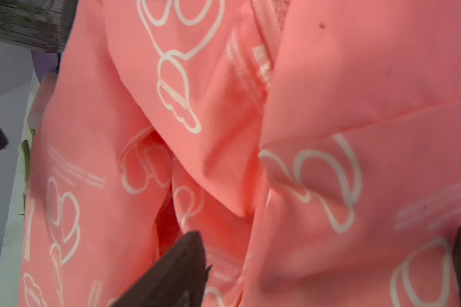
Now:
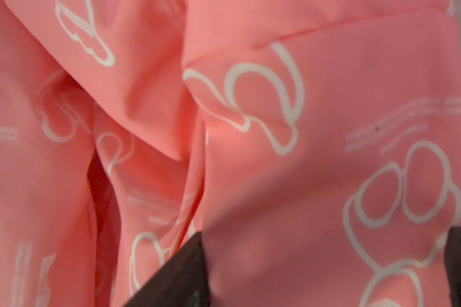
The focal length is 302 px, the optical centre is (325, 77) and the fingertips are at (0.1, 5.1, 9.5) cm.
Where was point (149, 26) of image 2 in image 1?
[231, 101]
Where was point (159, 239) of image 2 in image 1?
[222, 295]
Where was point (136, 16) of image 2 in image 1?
[222, 93]
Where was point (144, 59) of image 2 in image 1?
[224, 127]
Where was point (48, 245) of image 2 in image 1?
[113, 288]
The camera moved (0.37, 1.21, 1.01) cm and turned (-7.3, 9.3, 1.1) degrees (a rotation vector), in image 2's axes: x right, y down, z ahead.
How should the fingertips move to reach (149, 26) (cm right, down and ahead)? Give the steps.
Match in image 1: (231, 101)
Lens distortion: small, but non-square pixels can throw off triangulation
Depth by eye: about 10.1 cm
Right of the camera = (x - centre x) * depth / focal length = (149 - 325) * 10.1 / 302 = -5.9 cm
Down from the camera = (y - centre y) * depth / focal length = (26 - 77) * 10.1 / 302 = -1.7 cm
From the fingertips = (right, down, depth) - fingertips = (-5.9, -1.7, 10.1) - (0.1, 5.1, 9.5) = (-6.0, -6.8, 0.6) cm
Between the fingers? no
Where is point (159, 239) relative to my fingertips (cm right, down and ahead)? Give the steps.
Match in image 1: (222, 295)
Lens distortion: small
Corrected for the turn = (222, 295) rotated by (7.3, -9.3, -1.1) degrees = (179, 256)
Shift in x = 179 - 159 = 20 px
Pixels from centre = 179 - 325 = -146 px
Depth = (focal length * move right - pixels from centre * move ahead) / shift = (302 * 0.37 - (-146) * 1.01) / 20 = (111.74 - (-147.46)) / 20 = 259.2 / 20 = 13.0 cm
Right of the camera: about -7.2 cm
Down from the camera: about 6.6 cm
From the fingertips = (right, down, depth) - fingertips = (-7.2, 6.6, 13.0) - (0.1, 5.1, 9.5) = (-7.3, 1.5, 3.5) cm
Between the fingers? no
